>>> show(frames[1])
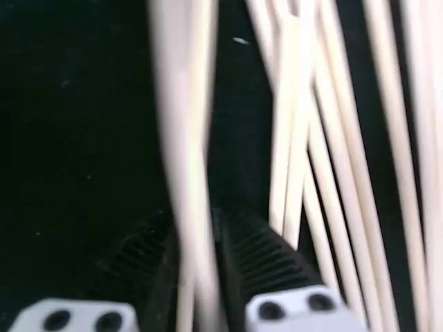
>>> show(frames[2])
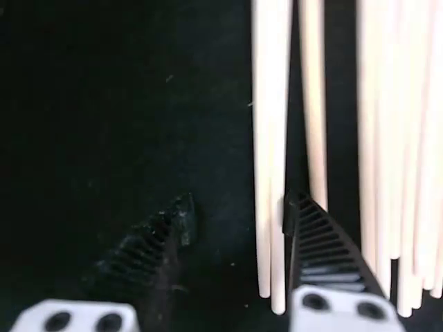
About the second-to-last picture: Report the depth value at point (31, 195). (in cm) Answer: It's roughly 11.9 centimetres from the lens.
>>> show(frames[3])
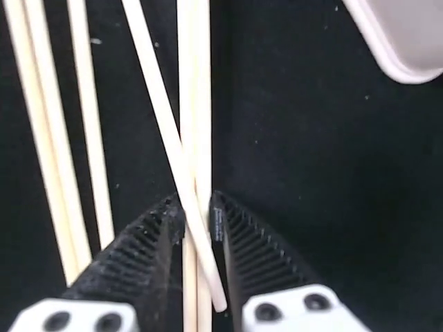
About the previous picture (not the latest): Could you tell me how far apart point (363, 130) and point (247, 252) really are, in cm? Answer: About 6.7 centimetres apart.
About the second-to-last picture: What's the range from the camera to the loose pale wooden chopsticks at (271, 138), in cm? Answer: Estimated at 11.6 centimetres.
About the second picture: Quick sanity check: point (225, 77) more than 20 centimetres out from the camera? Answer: no
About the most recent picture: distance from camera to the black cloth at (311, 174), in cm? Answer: The depth is 14.2 centimetres.
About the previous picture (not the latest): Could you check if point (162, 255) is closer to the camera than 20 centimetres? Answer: yes
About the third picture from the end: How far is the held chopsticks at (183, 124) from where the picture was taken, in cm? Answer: Roughly 11.2 centimetres.
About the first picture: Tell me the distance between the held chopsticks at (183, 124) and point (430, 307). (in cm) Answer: Somewhere around 13.4 centimetres.
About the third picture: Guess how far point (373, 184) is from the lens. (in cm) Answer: Approximately 14.5 centimetres.
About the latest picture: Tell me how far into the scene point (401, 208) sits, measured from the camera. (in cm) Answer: 14.8 centimetres.
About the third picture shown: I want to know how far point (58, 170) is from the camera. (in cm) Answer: Somewhere near 13.0 centimetres.
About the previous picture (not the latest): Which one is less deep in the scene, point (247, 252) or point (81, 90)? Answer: Looks like point (81, 90).
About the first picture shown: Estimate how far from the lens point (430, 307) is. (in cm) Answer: 13.7 centimetres from the camera.
